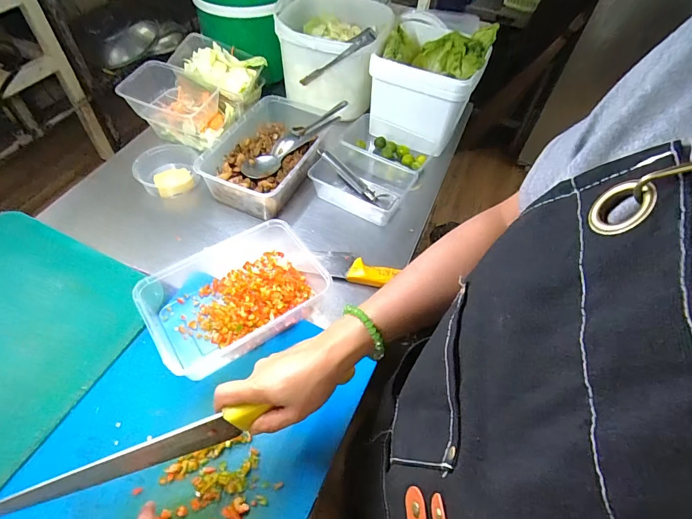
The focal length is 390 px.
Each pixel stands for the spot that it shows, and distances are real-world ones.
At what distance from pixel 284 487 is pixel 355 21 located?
898 millimetres

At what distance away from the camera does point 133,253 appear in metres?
0.627

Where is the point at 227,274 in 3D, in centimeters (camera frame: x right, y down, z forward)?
(-17.7, 2.3, 57.9)

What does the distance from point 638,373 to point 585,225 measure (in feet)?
0.260

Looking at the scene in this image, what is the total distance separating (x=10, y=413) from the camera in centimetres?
44.5

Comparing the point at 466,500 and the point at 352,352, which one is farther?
the point at 352,352

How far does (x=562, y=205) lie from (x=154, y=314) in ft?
1.641

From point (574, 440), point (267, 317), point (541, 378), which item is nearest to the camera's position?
point (574, 440)

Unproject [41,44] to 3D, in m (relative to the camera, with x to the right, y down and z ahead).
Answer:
(-1.180, -0.832, 1.467)

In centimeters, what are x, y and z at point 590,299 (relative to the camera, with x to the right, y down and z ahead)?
(10.6, 1.7, 17.5)

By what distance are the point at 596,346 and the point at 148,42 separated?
2.193 meters

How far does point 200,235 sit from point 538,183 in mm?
523

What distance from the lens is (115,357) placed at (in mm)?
495

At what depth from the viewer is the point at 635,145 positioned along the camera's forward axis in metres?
0.199

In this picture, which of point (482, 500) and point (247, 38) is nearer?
point (482, 500)

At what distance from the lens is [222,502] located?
411mm

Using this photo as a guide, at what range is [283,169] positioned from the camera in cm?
69.1

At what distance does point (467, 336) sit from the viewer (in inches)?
9.19

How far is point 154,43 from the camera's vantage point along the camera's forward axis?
1796 mm

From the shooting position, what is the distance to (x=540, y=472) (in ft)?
0.543

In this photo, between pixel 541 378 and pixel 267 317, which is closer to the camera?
pixel 541 378

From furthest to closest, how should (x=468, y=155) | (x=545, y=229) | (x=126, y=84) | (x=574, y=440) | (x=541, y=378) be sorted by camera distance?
(x=468, y=155), (x=126, y=84), (x=545, y=229), (x=541, y=378), (x=574, y=440)

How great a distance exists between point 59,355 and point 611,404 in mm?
580
